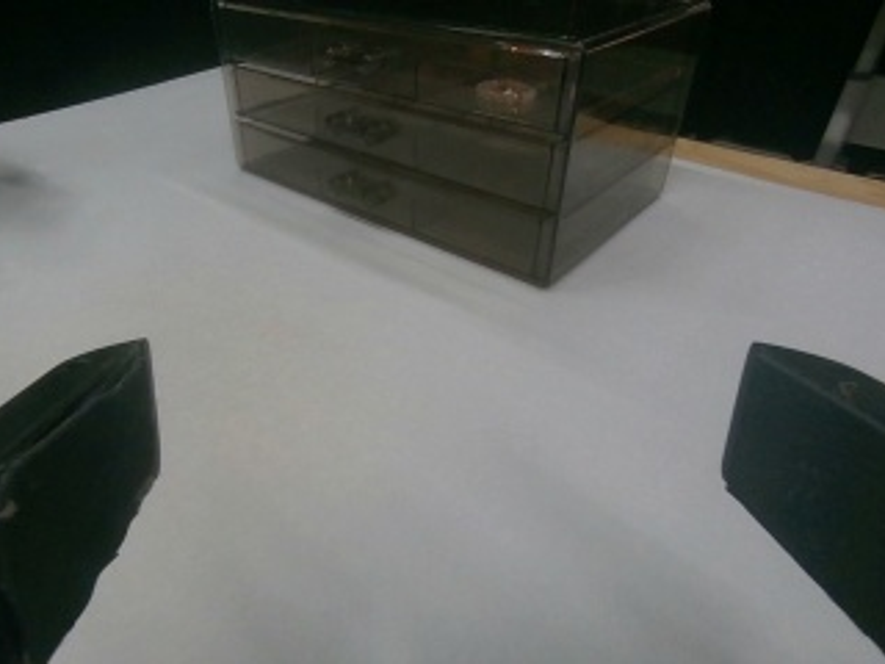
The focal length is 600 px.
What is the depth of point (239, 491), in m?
0.193
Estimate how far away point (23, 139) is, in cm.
47.1
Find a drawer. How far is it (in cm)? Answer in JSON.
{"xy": [493, 161], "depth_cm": 26.4}
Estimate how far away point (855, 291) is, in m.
0.268
